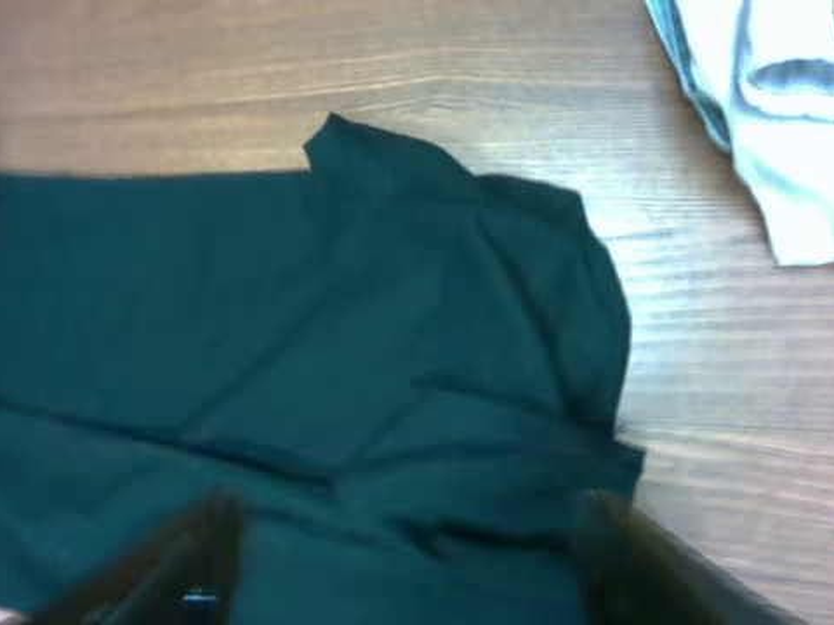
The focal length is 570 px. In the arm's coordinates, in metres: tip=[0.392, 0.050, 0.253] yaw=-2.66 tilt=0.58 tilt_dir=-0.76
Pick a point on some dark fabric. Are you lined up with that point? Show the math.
Dark fabric: at (327, 341)
Where the gripper would land: (494, 415)
Offset right in the picture ~ -0.110 m
Offset up in the picture ~ 0.046 m
Picture right, in the arm's axes = (cos(yaw), sin(yaw)) = (cos(-2.66), sin(-2.66)) = (-0.886, -0.463)
Picture up, in the arm's axes = (-sin(yaw), cos(yaw)) = (0.463, -0.886)
Move = offset right * picture right + offset up * picture up = -0.110 * (-0.886, -0.463) + 0.046 * (0.463, -0.886) = (0.119, 0.010) m
New position = tip + move = (0.392, 0.050) + (0.119, 0.010) = (0.511, 0.060) m
Length of the move = sqrt(0.119**2 + 0.010**2) = 0.119 m
Lined up (within 0.02 m)? 0.119 >= 0.02, so no
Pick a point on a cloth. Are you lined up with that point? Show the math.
Cloth: at (824, 80)
Where the gripper would land: (494, 415)
Offset right in the picture ~ 0.150 m
Offset up in the picture ~ 0.153 m
Picture right, in the arm's axes = (cos(yaw), sin(yaw)) = (cos(-2.66), sin(-2.66)) = (-0.886, -0.463)
Picture up, in the arm's axes = (-sin(yaw), cos(yaw)) = (0.463, -0.886)
Move = offset right * picture right + offset up * picture up = 0.150 * (-0.886, -0.463) + 0.153 * (0.463, -0.886) = (-0.062, -0.205) m
New position = tip + move = (0.392, 0.050) + (-0.062, -0.205) = (0.330, -0.155) m
Length of the move = sqrt((-0.062)**2 + (-0.205)**2) = 0.214 m
Lined up (within 0.02 m)? 0.214 >= 0.02, so no
